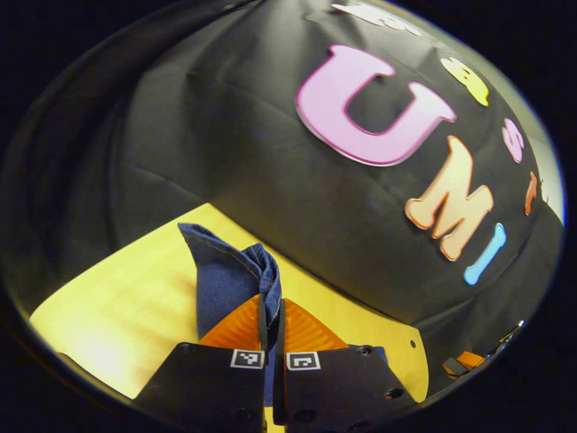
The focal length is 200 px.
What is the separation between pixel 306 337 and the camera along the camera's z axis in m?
0.08

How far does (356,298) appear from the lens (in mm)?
515

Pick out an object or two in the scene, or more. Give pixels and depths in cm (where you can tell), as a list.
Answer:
- yellow wooden bench [133, 300]: 18.6 cm
- jeans [229, 276]

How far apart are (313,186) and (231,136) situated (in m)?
0.22

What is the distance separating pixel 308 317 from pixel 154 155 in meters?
0.55

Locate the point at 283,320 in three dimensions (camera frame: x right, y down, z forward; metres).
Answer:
(-0.002, 0.070, 0.099)

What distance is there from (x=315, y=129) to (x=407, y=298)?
22.99 inches

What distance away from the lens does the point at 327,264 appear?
18.77 inches

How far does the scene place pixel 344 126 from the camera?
328mm

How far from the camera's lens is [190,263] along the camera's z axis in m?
0.32

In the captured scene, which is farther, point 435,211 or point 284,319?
point 435,211

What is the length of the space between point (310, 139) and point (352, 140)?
0.08 metres

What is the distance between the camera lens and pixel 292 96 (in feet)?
1.06

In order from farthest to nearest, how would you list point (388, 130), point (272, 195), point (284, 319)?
point (272, 195) > point (388, 130) > point (284, 319)

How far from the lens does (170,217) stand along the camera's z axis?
0.51m

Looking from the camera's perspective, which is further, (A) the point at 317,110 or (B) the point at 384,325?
(B) the point at 384,325

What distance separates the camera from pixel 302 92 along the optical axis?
12.43 inches

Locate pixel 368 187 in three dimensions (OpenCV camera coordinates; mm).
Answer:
(166, -67, 368)
